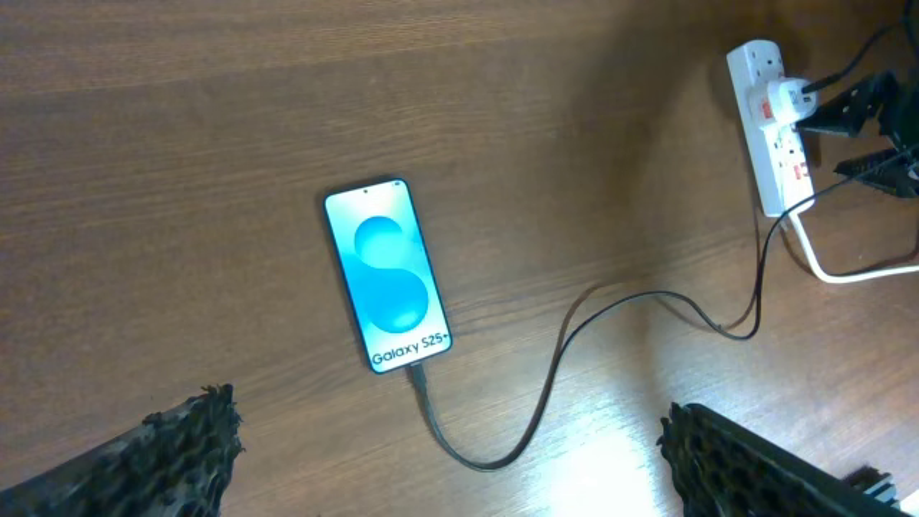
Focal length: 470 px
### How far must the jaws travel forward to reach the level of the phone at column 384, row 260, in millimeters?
290

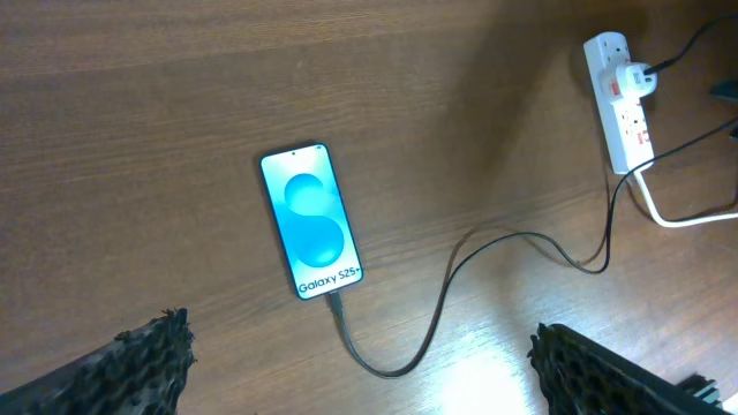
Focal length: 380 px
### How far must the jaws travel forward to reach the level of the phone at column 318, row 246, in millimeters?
273

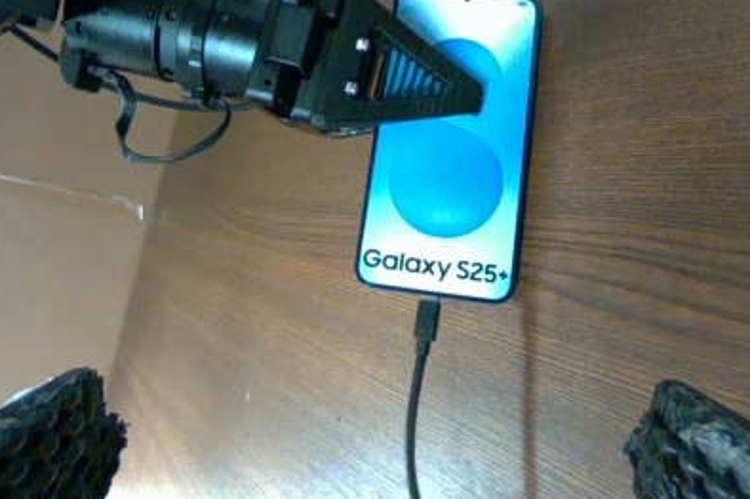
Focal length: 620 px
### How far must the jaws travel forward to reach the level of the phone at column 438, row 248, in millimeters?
184

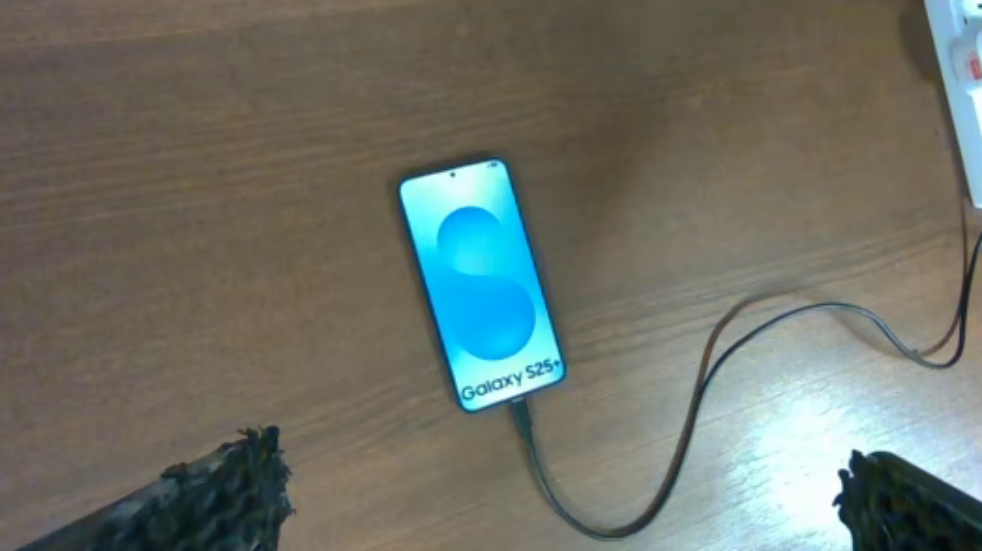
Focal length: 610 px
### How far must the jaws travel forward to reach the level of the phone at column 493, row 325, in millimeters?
274

